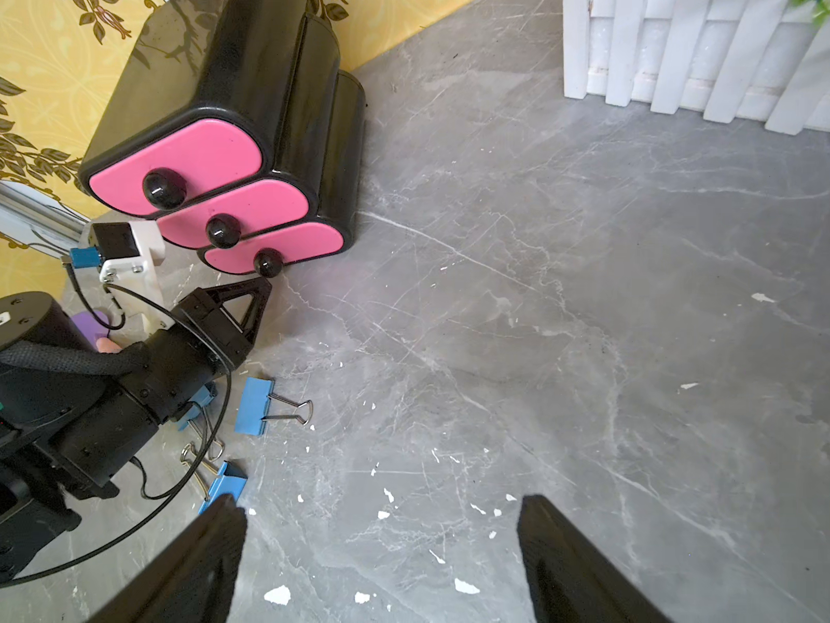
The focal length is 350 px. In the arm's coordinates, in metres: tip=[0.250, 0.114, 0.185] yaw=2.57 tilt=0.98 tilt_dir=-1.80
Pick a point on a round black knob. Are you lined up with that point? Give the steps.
Round black knob: at (165, 187)
Spot straight below the gripper: (491, 498)
Error right in the picture ~ -0.199 m
Error up in the picture ~ 0.205 m
Picture right, in the arm's axes = (cos(yaw), sin(yaw)) = (cos(2.57), sin(2.57)) = (-0.841, 0.541)
Picture up, in the arm's axes = (-sin(yaw), cos(yaw)) = (-0.541, -0.841)
Move = error right * picture right + error up * picture up = -0.199 * (-0.841, 0.541) + 0.205 * (-0.541, -0.841) = (0.056, -0.280) m
Goal = tip + move = (0.250, 0.114) + (0.056, -0.280) = (0.306, -0.166) m
Distance to move = sqrt(0.056**2 + (-0.280)**2) = 0.286 m
Lined up (within 0.02 m)? 0.286 >= 0.02, so no
